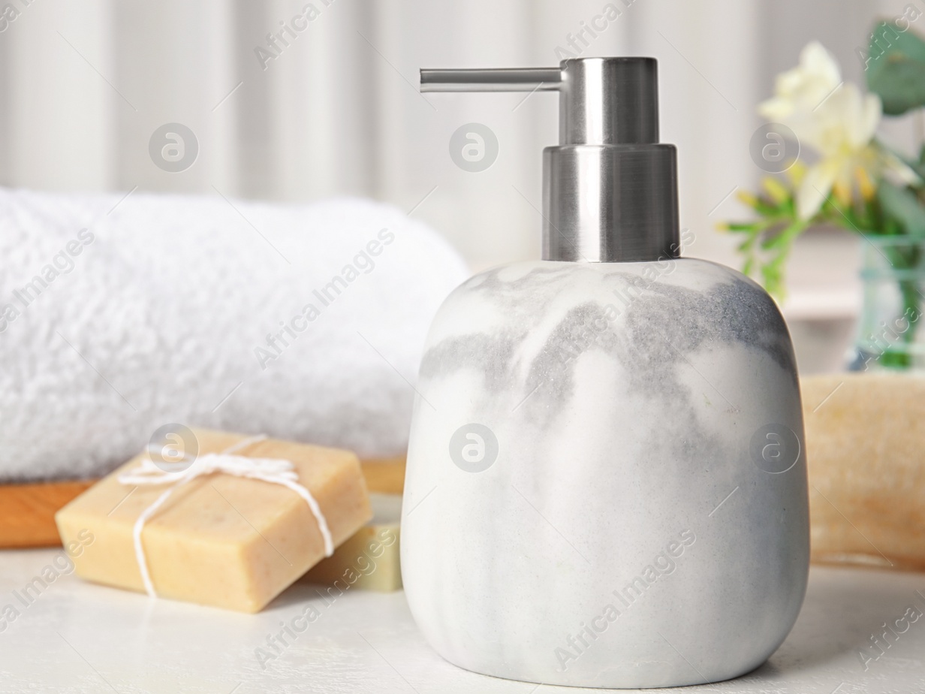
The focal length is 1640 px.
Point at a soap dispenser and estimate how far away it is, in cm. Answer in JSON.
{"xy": [604, 428], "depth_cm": 41.6}
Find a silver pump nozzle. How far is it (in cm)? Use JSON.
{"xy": [596, 158], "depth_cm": 44.1}
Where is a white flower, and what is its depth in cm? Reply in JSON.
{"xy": [833, 131], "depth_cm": 66.4}
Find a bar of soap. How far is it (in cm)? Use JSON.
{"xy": [219, 525], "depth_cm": 50.1}
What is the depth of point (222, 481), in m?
0.525
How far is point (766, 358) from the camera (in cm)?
42.9
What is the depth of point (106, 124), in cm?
85.9
